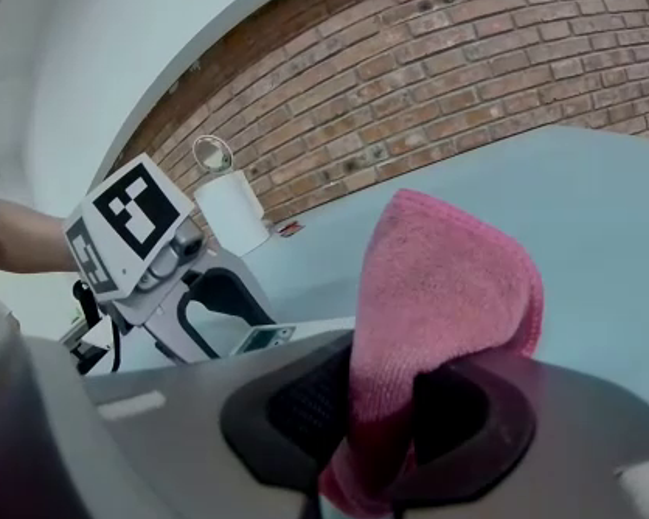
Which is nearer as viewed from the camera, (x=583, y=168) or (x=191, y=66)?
(x=583, y=168)

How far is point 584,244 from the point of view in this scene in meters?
0.112

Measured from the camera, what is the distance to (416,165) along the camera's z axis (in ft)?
1.956

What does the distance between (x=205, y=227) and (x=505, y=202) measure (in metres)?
1.122

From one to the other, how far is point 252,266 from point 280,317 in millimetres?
274

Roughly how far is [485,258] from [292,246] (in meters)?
0.452

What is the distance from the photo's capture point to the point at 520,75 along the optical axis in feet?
1.154

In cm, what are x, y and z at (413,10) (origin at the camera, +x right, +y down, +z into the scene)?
(19.4, -65.0, 37.4)

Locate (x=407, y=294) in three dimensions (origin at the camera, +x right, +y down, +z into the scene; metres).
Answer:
(0.031, 0.014, 0.086)

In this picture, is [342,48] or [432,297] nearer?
[432,297]

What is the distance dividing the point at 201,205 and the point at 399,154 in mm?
580

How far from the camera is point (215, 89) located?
70.0 cm

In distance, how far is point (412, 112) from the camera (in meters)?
0.526

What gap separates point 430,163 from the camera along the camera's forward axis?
0.580 meters

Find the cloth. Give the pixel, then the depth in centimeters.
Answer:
(435, 297), 8.2 centimeters

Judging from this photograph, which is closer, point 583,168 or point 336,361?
point 336,361

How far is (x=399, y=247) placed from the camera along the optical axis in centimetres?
9.5

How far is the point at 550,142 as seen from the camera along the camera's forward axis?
29.0cm
